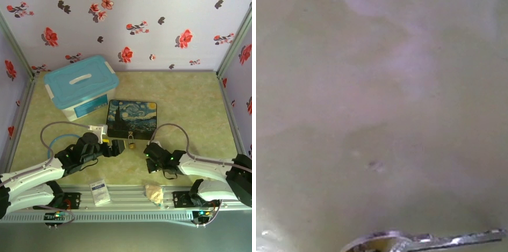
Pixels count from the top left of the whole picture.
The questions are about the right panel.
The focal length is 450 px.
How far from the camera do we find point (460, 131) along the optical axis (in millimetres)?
95

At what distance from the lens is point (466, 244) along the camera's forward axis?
0.315 ft

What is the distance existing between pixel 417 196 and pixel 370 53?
32 mm

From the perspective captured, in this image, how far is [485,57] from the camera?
0.094 m

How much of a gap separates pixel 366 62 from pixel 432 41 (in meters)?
0.014

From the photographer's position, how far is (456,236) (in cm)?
9.6

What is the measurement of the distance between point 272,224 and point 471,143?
4.6 cm

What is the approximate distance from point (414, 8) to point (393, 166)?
0.110 feet

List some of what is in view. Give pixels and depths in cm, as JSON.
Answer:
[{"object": "key", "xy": [443, 240], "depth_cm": 9.6}]

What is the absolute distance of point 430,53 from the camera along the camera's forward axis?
0.311ft

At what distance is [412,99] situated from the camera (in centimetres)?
9.5

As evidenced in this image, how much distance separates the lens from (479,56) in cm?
9.4

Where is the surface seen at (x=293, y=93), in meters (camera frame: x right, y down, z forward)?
(-0.019, -0.007, 0.097)

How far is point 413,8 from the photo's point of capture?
3.73 inches

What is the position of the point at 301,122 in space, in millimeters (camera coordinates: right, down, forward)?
(-17, -1, 97)
